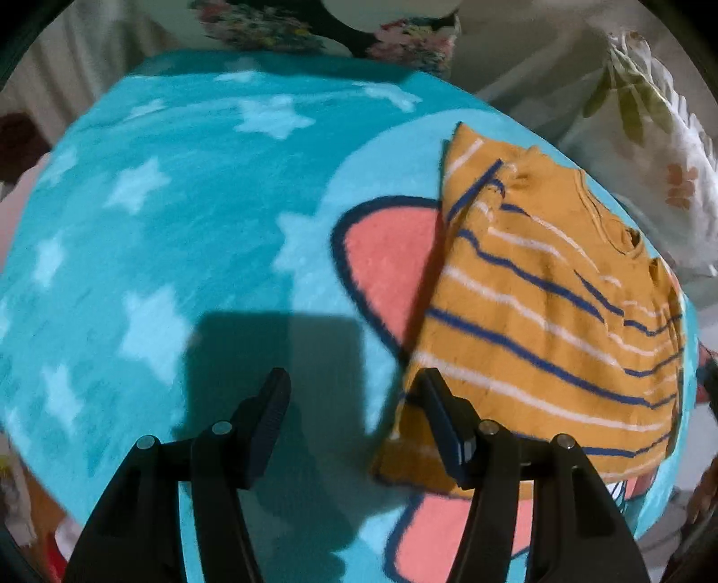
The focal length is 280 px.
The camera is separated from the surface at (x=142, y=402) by 112 millimetres.
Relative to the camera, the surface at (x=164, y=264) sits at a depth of 132 millimetres.
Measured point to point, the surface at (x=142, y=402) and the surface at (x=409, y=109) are 279 millimetres apart.
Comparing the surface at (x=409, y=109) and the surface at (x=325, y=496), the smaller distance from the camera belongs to the surface at (x=325, y=496).
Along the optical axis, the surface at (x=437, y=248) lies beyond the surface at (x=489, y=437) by 91 millimetres.
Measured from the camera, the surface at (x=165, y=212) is 139 millimetres away.
